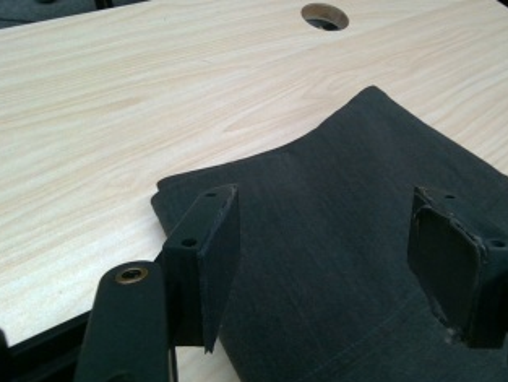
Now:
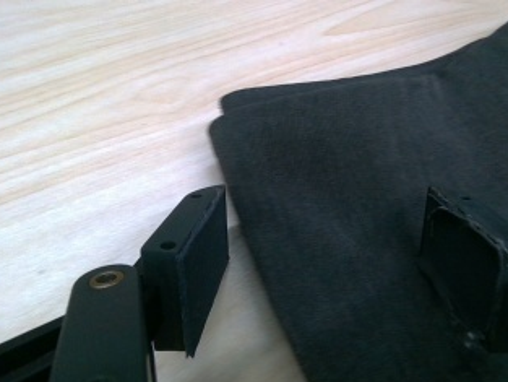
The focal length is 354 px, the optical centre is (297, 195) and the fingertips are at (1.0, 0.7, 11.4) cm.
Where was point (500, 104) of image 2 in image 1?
[322, 170]
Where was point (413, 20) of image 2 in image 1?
[283, 114]
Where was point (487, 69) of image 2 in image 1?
[316, 147]
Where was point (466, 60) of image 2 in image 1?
[307, 142]
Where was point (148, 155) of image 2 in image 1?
[117, 219]
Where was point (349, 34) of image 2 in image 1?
[240, 129]
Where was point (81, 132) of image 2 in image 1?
[76, 210]
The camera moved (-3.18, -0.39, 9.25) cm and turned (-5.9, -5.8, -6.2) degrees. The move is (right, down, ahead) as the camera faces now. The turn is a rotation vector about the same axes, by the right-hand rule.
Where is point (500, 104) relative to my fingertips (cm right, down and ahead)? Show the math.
Match in image 1: (322, 170)
Lens distortion: small
Corrected for the turn = (322, 170) rotated by (5.9, 5.8, 6.2) degrees = (364, 137)
Parallax in x = 364 − 500 = -136 px
Pixels from centre = 364 − 297 = 67 px
Depth = (focal length × move right − pixels from centre × move ahead) / parallax = (354 × (-3.18) − 67 × 9.25) / (-136) = (-1125.72 − 619.75) / (-136) = -1745.47 / (-136) = 12.8 cm
Right of the camera = (x − centre x) × depth / focal length = (500 − 297) × 12.8 / 354 = 7.3 cm
Down from the camera = (y − centre y) × depth / focal length = (104 − 195) × 12.8 / 354 = -3.3 cm
Offset = (right, down, depth) − fingertips = (7.3, -3.3, 12.8) − (1.0, 0.7, 11.4) = (6.3, -4.0, 1.4) cm
Would the fingertips close on that exact spot? no
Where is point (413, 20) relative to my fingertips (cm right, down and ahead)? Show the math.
Match in image 1: (283, 114)
Lens distortion: small
Corrected for the turn = (283, 114) rotated by (5.9, 5.8, 6.2) degrees = (330, 75)
Parallax in x = 330 − 413 = -83 px
Pixels from centre = 330 − 297 = 33 px
Depth = (focal length × move right − pixels from centre × move ahead) / parallax = (354 × (-3.18) − 33 × 9.25) / (-83) = (-1125.72 − 305.25) / (-83) = -1430.97 / (-83) = 17.2 cm
Right of the camera = (x − centre x) × depth / focal length = (413 − 297) × 17.2 / 354 = 5.6 cm
Down from the camera = (y − centre y) × depth / focal length = (20 − 195) × 17.2 / 354 = -8.5 cm
Offset = (right, down, depth) − fingertips = (5.6, -8.5, 17.2) − (1.0, 0.7, 11.4) = (4.6, -9.2, 5.8) cm
Would the fingertips close on that exact spot? no
